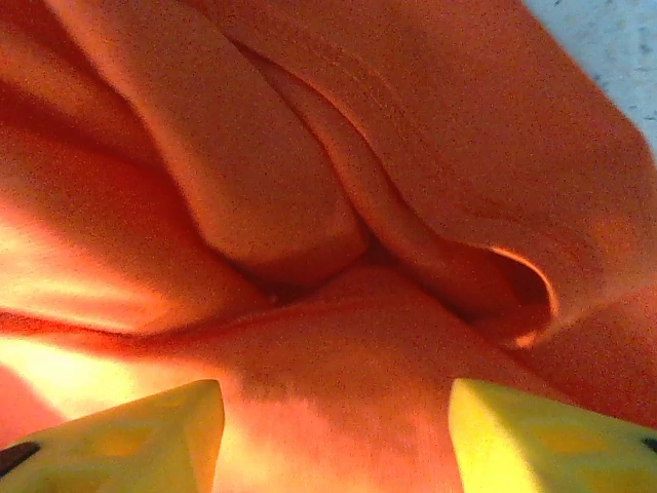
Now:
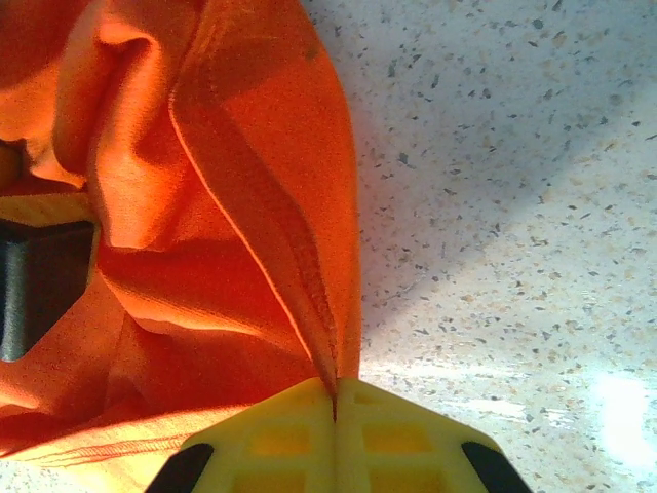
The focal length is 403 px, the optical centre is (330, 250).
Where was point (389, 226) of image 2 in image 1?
out of view
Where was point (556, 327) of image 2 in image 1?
out of view
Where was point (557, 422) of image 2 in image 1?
out of view
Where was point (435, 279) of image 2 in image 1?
out of view
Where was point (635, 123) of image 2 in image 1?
out of view
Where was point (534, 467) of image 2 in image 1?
out of view
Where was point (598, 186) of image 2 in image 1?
out of view
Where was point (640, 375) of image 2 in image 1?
out of view
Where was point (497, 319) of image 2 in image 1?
out of view
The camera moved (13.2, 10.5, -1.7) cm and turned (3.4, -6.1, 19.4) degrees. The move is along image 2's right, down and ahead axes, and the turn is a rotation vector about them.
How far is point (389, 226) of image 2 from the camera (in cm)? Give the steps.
In image 1: out of view, so can't triangulate
Depth by eye ≈ 15.6 cm
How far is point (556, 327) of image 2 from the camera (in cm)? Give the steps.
In image 1: out of view, so can't triangulate
Depth by eye ≈ 14.3 cm
